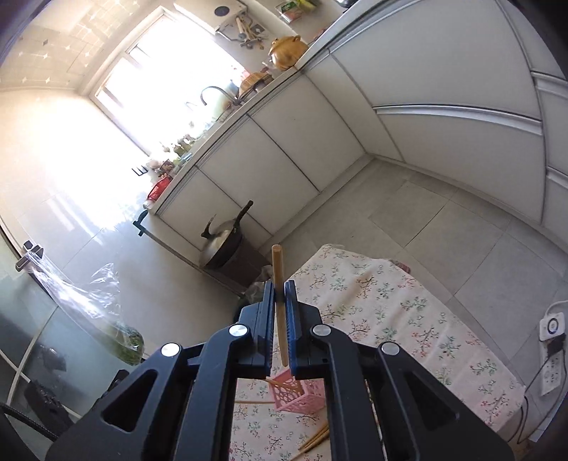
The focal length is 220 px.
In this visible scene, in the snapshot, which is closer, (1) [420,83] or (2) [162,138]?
(1) [420,83]

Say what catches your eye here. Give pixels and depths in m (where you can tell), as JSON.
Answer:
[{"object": "power strip", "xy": [552, 369]}, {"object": "chopstick", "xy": [279, 385], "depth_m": 0.343}]

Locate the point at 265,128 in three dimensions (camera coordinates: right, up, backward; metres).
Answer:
(-0.081, 0.582, -1.102)

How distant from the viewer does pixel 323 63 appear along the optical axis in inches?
29.54

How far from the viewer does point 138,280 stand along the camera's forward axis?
77.5 centimetres

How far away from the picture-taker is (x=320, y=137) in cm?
117.1

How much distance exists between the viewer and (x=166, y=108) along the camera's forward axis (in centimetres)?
144.4

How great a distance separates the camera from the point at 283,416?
1.197 ft

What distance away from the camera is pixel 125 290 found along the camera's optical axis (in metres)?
0.67

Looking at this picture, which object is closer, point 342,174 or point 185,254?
point 185,254

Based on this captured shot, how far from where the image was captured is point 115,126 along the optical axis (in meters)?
1.39

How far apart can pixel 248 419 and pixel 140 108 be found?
2198mm

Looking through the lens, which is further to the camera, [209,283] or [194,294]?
[209,283]

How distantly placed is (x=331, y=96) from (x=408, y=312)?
111.2 cm

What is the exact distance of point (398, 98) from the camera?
574 millimetres

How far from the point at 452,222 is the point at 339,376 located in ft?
2.83

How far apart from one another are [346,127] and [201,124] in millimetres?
1132

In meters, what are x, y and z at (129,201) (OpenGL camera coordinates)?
(-0.888, 0.196, -1.056)
